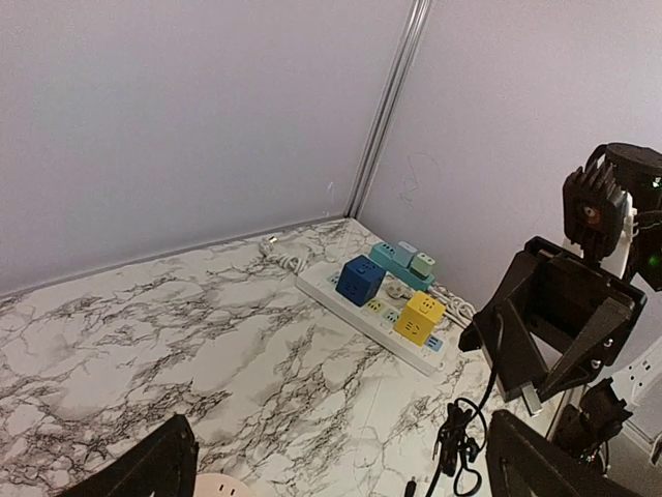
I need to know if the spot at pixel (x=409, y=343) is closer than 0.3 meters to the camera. Nope.
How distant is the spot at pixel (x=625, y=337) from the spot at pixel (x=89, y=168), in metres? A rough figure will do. ~0.67 meters.
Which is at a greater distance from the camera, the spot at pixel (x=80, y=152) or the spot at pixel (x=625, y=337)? The spot at pixel (x=80, y=152).
